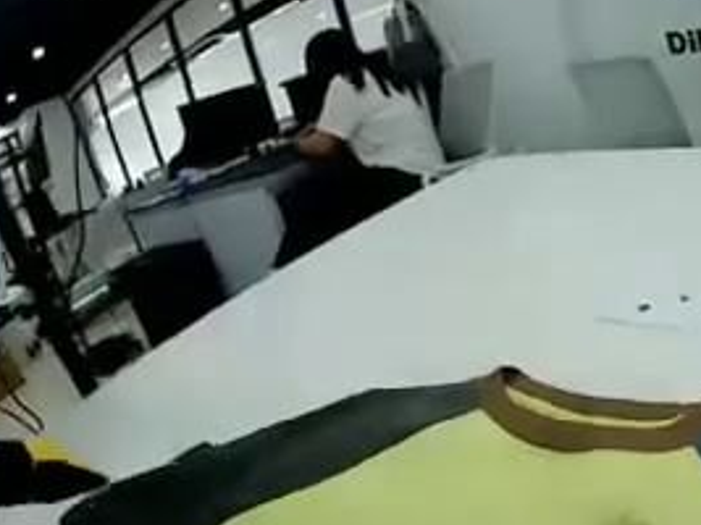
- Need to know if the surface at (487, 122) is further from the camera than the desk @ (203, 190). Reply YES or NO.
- NO
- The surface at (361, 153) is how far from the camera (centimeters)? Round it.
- around 199 cm
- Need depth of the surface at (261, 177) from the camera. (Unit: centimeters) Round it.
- around 213 cm
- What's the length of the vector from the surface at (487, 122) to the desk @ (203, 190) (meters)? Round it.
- around 1.24 m
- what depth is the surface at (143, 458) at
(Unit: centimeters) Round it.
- around 38 cm
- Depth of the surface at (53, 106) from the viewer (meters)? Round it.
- around 5.69 m
